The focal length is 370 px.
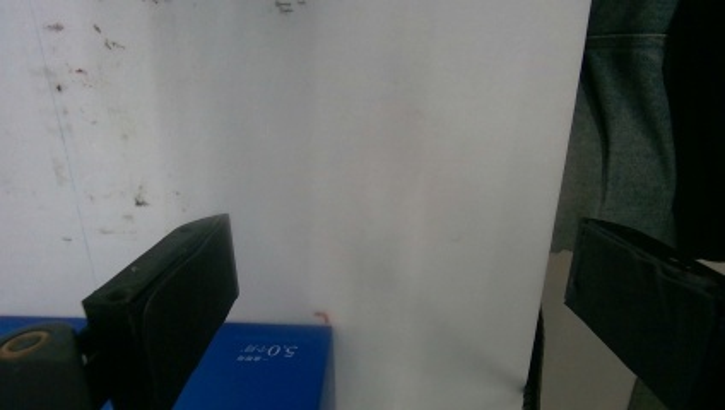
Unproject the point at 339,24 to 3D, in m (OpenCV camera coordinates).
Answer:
(-0.013, -0.098, 0.201)

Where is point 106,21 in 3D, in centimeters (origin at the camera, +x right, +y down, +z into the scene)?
(-14.0, -10.0, 20.1)

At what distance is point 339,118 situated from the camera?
0.215 meters

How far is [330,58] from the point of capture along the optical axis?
0.675 feet

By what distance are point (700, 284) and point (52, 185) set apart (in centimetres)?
29.9

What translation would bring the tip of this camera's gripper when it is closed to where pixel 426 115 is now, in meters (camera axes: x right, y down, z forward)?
(0.027, -0.059, 0.101)

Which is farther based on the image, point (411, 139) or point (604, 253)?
point (411, 139)

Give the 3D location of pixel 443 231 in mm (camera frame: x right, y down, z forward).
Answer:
(51, 17, 235)

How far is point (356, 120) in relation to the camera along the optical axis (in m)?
0.215

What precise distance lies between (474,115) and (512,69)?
0.032 meters

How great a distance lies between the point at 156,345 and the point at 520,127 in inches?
8.31

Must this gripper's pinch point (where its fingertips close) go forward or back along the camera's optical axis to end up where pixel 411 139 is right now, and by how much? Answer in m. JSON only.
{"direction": "forward", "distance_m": 0.105}

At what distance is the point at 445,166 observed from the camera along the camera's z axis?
0.731ft

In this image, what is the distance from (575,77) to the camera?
0.208 m

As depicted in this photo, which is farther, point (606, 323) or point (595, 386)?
point (595, 386)

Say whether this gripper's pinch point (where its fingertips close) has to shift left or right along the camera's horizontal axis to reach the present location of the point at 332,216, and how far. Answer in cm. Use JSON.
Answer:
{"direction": "left", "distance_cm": 2.9}

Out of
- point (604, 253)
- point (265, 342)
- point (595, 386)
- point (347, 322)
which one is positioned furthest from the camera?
point (595, 386)

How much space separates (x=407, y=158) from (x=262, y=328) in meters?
0.147

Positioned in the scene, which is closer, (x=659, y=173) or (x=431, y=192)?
(x=431, y=192)

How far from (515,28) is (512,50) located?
1.1cm

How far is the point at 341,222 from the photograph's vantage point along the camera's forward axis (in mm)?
233

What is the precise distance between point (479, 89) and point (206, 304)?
187 millimetres

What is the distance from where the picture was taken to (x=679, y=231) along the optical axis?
0.341 metres

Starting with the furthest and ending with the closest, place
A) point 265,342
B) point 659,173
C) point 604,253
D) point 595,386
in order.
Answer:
point 595,386
point 659,173
point 265,342
point 604,253

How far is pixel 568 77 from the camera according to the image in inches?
8.19

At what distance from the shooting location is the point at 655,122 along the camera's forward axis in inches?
12.04

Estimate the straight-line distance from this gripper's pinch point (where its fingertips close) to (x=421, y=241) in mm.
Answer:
127
